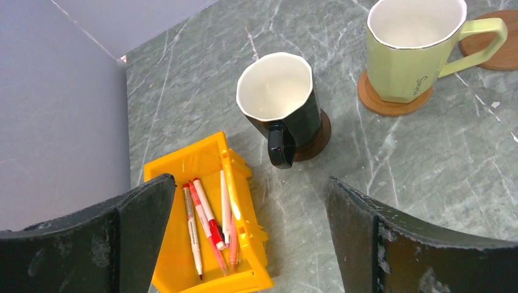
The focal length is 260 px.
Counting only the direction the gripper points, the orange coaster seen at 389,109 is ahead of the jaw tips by 17.1 centimetres.
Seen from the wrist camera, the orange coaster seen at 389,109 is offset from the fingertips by 17.2 centimetres right.
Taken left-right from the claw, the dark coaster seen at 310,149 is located 7.2 centimetres right.
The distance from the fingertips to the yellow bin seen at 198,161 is 22.0 centimetres.
